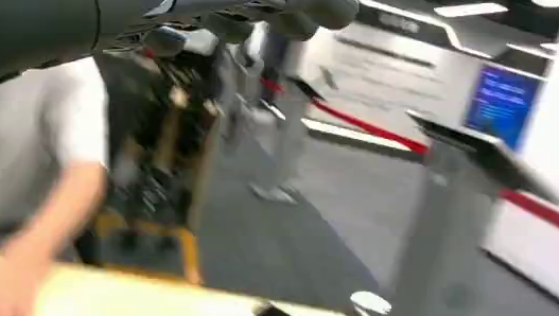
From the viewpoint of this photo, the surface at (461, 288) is 1.49 m away.
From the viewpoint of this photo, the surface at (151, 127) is 2.22 m away.
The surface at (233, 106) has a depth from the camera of 2.24 m.
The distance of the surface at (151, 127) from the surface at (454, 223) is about 1.43 m.
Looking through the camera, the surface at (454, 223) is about 1.43 m away.
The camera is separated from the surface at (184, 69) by 2.11 m.
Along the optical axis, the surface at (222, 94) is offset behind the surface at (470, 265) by 0.71 m.
